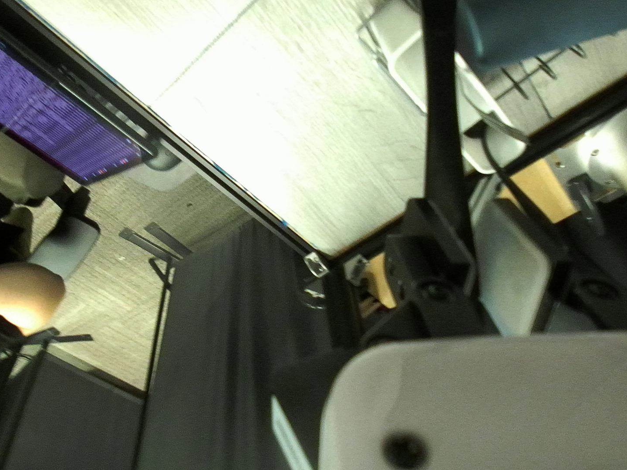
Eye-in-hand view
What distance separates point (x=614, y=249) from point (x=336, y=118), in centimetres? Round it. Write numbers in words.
sixty-four centimetres
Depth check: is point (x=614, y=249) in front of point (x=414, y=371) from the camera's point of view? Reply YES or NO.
NO
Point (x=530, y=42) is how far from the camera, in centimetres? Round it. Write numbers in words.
thirty-seven centimetres
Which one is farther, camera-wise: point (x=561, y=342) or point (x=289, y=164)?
point (x=289, y=164)
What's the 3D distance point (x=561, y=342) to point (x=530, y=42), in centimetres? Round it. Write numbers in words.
thirty-four centimetres
